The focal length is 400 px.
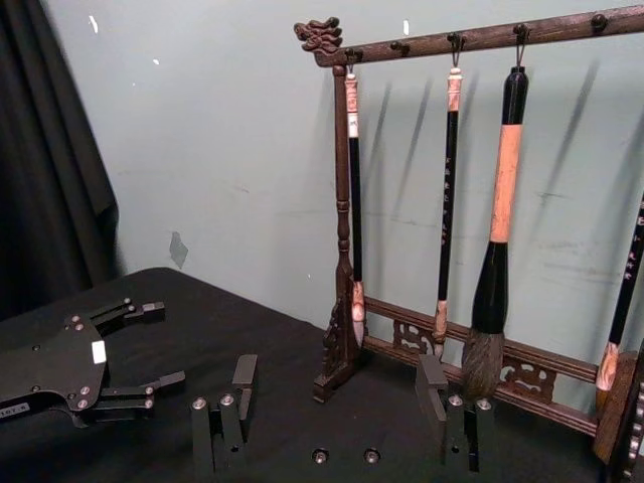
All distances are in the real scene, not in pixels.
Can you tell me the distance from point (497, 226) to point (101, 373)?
0.301 meters

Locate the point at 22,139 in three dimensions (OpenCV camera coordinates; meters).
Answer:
(-0.587, -0.203, 0.776)

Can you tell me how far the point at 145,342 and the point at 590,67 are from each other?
57.2cm

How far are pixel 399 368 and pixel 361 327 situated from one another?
9.9 centimetres

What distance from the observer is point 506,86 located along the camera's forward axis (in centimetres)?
25.3

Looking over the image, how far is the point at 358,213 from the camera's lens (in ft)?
1.175

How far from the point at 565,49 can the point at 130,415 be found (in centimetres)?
40.6

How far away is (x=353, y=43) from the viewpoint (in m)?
0.394

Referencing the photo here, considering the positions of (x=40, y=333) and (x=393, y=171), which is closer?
(x=393, y=171)

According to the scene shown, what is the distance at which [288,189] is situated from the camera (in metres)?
0.517

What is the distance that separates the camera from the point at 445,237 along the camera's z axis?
12.33 inches

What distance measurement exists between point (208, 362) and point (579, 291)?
15.99 inches

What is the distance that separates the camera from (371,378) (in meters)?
0.448

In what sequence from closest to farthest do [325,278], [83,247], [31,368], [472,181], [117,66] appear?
[31,368] → [472,181] → [325,278] → [117,66] → [83,247]

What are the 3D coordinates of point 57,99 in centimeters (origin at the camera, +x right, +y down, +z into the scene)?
(-53.9, -29.4, 80.8)

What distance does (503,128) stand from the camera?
0.854 ft

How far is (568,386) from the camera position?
0.323 metres

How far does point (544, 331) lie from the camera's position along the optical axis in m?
0.356

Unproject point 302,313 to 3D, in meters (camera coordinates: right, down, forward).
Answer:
(-0.025, 0.104, 0.574)

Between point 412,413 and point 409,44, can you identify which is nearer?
point 409,44

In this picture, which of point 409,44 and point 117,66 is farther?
point 117,66

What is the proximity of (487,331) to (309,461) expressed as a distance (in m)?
0.194

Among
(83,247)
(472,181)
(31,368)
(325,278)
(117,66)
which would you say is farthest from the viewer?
(83,247)
